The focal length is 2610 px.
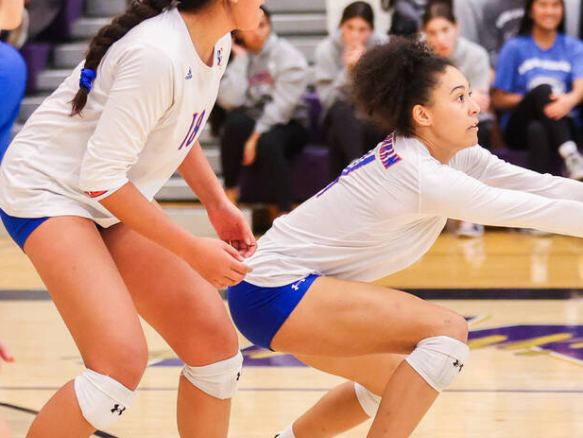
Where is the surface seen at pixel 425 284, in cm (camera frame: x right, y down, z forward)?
(68, 33, 1330)

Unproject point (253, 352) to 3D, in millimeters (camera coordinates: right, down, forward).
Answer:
(-158, 559, 10922)

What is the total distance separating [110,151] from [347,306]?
111 cm

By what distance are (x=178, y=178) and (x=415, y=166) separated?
1241 centimetres

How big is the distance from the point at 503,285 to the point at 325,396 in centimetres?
589

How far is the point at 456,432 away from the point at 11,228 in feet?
8.45

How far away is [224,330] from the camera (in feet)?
20.7

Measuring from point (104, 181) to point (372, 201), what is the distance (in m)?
1.23

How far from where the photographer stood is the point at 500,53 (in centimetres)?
1711

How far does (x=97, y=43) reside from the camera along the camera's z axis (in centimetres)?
620

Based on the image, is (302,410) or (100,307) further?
(302,410)

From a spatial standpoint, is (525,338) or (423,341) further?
(525,338)

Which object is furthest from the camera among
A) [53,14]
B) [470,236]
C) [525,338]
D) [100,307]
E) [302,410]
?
[53,14]

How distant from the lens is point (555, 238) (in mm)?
16250

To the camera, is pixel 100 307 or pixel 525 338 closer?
pixel 100 307

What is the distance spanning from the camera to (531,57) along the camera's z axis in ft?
55.2

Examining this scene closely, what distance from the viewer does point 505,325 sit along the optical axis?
11411 mm

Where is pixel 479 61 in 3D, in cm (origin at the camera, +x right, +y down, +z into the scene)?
(121, -101, 1677)

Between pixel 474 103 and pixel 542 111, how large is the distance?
946 cm

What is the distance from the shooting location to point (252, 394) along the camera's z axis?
9577mm

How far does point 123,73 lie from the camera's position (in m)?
5.91

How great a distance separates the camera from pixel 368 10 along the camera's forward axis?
16844mm

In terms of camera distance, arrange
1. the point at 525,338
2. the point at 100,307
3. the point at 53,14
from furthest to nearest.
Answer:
the point at 53,14 → the point at 525,338 → the point at 100,307
